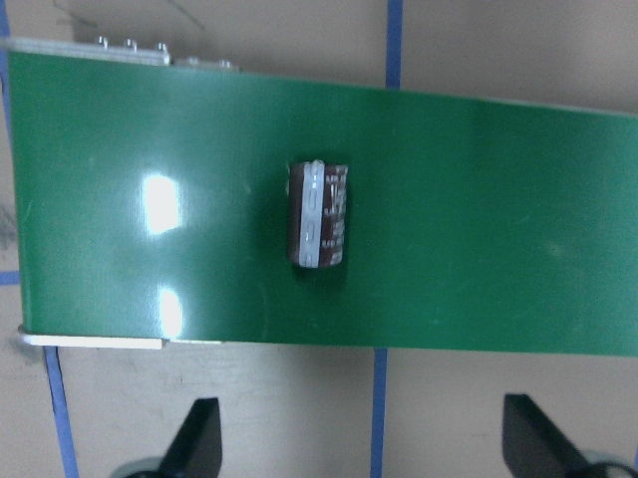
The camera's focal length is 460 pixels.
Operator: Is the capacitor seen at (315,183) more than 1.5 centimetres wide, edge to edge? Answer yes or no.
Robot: Yes.
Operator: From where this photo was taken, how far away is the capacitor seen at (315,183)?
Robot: Judging by eye, the capacitor seen at (315,183) is 24.5 centimetres from the camera.
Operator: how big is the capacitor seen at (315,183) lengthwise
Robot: The length of the capacitor seen at (315,183) is about 5.9 centimetres.
